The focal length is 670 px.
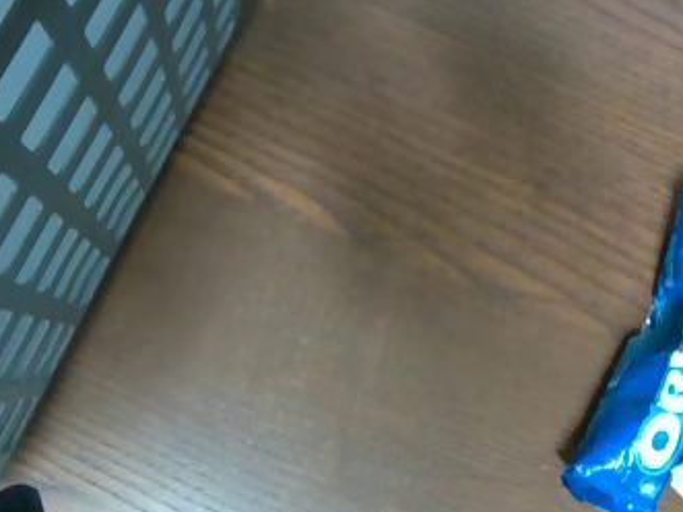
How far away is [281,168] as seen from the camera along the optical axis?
387mm

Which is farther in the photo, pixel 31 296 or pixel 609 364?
pixel 609 364

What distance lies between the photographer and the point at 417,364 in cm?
37.0

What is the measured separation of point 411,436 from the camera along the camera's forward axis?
36.2 cm

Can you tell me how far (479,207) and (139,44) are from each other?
21.0 cm

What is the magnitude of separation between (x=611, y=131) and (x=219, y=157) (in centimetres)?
23.5

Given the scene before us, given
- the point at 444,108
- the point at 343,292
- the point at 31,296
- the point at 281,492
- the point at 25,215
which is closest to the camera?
the point at 25,215

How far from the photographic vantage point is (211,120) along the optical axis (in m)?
0.390

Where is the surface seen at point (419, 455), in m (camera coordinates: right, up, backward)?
(0.043, -0.109, -0.361)

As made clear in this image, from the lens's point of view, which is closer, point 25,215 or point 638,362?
point 25,215

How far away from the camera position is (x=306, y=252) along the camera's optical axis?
37.8cm

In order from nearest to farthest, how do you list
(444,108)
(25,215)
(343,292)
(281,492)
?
(25,215), (281,492), (343,292), (444,108)

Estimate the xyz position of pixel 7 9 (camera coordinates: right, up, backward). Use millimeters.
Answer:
(-81, 60, -166)

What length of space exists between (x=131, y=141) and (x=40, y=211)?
70 millimetres

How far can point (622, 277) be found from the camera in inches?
15.30

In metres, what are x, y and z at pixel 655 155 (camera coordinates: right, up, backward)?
(0.191, 0.061, -0.405)

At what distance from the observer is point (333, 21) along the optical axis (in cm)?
40.8

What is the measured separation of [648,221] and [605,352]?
8.4 centimetres

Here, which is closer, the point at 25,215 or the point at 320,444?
the point at 25,215

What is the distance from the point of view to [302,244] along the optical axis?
1.244 ft

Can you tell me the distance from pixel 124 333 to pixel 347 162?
15.6cm

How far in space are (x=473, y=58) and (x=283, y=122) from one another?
0.400 feet

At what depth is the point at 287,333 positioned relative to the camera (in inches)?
14.52
